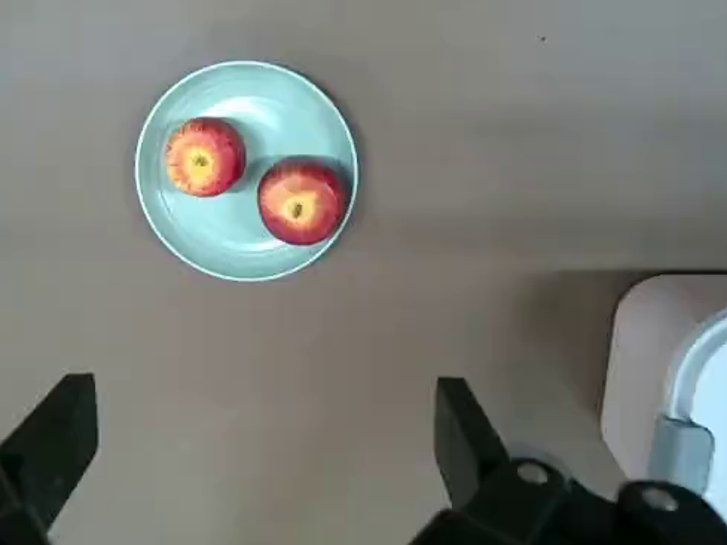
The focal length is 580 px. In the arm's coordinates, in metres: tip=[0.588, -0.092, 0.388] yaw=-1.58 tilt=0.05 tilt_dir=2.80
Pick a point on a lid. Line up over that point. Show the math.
Lid: pixel (718, 391)
Going straight down, the gripper lands at: (303, 191)
Offset right in the picture ≈ 0.291 m
Offset up in the picture ≈ -0.126 m
Picture right, in the arm's axes = (cos(yaw), sin(yaw)) = (cos(-1.58), sin(-1.58)) = (-0.009, -1.000)
Picture up, in the arm's axes = (-sin(yaw), cos(yaw)) = (1.000, -0.009)
Move = offset right × picture right + offset up × picture up = 0.291 × (-0.009, -1.000) + (-0.126) × (1.000, -0.009) = (-0.129, -0.290) m
Goal = tip + move = (0.588, -0.092) + (-0.129, -0.290) = (0.459, -0.382) m
Length of the move = √((-0.129)² + (-0.290)²) = 0.317 m
Already lined up (within 0.02 m)? 0.317 ≥ 0.02, so no
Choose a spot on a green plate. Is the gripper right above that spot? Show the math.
Green plate: pixel (283, 116)
Going straight down, the gripper lands at: (303, 191)
Offset right in the picture ≈ -0.020 m
Offset up in the picture ≈ 0.058 m
Picture right, in the arm's axes = (cos(yaw), sin(yaw)) = (cos(-1.58), sin(-1.58)) = (-0.009, -1.000)
Picture up, in the arm's axes = (-sin(yaw), cos(yaw)) = (1.000, -0.009)
Move = offset right × picture right + offset up × picture up = -0.020 × (-0.009, -1.000) + 0.058 × (1.000, -0.009) = (0.058, 0.019) m
Goal = tip + move = (0.588, -0.092) + (0.058, 0.019) = (0.646, -0.073) m
Length of the move = √(0.058² + 0.019²) = 0.061 m
Lined up (within 0.02 m)? 0.061 ≥ 0.02, so no
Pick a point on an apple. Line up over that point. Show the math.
Apple: pixel (205, 146)
Going straight down, the gripper lands at: (303, 191)
Offset right in the picture ≈ -0.079 m
Offset up in the picture ≈ 0.036 m
Picture right, in the arm's axes = (cos(yaw), sin(yaw)) = (cos(-1.58), sin(-1.58)) = (-0.009, -1.000)
Picture up, in the arm's axes = (-sin(yaw), cos(yaw)) = (1.000, -0.009)
Move = offset right × picture right + offset up × picture up = -0.079 × (-0.009, -1.000) + 0.036 × (1.000, -0.009) = (0.037, 0.079) m
Goal = tip + move = (0.588, -0.092) + (0.037, 0.079) = (0.625, -0.013) m
Length of the move = √(0.037² + 0.079²) = 0.087 m
Already lined up (within 0.02 m)? 0.087 ≥ 0.02, so no
